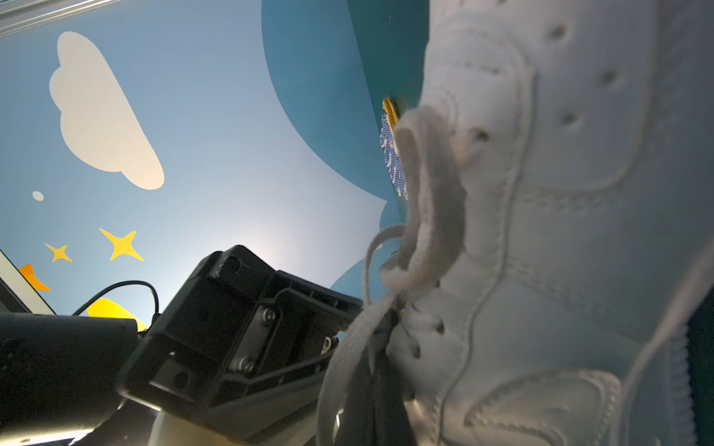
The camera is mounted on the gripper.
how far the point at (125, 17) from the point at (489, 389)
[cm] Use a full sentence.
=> Measured point to point, the point at (125, 17) and the point at (489, 389) are 81.3 centimetres apart.
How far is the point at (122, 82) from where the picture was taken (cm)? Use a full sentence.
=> The range from the camera to the point at (122, 82) is 60.5 centimetres.
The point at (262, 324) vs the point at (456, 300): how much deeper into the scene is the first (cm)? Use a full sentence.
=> In this image, the point at (262, 324) is behind the point at (456, 300) by roughly 7.2 centimetres.
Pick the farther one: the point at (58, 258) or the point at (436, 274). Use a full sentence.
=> When the point at (58, 258) and the point at (436, 274) are compared by camera distance, the farther is the point at (58, 258).
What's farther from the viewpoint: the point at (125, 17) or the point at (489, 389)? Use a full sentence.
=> Given the point at (125, 17) and the point at (489, 389), the farther one from the lens is the point at (125, 17).
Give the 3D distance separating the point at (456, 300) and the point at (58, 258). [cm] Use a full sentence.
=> The actual distance between the point at (456, 300) and the point at (58, 258) is close to 104.2 centimetres.
